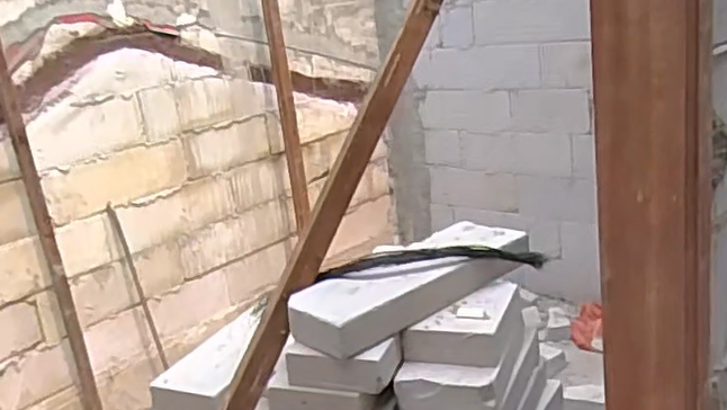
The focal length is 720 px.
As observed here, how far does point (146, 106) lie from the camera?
2723 millimetres

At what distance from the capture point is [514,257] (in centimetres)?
164.8

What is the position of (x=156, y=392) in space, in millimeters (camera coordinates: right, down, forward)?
(-485, 440, 1686)

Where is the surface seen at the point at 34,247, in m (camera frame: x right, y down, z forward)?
(-1.120, 0.144, 2.444)

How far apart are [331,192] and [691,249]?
880mm

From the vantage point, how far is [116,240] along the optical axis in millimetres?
2709

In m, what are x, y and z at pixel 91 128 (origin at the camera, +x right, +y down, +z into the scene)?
(-0.972, -0.272, 2.567)

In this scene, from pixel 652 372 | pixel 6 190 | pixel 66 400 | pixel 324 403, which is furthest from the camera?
pixel 66 400

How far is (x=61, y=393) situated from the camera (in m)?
2.602

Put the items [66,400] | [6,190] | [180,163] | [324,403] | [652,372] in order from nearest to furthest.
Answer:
1. [652,372]
2. [324,403]
3. [6,190]
4. [66,400]
5. [180,163]

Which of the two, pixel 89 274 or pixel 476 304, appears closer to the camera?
pixel 476 304

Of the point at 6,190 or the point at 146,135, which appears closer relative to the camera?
the point at 6,190

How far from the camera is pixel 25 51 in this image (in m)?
2.350

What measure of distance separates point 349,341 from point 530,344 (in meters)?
0.533

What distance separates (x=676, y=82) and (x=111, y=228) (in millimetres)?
2351

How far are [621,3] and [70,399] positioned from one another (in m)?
2.479

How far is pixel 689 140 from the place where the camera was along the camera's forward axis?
71.6 centimetres

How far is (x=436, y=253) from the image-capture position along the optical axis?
155.9cm

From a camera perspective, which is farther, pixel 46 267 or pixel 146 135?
pixel 146 135

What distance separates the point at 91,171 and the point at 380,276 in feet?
4.848

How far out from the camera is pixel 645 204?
0.755 m

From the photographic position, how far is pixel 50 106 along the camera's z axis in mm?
2428

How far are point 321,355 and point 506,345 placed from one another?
1.264ft
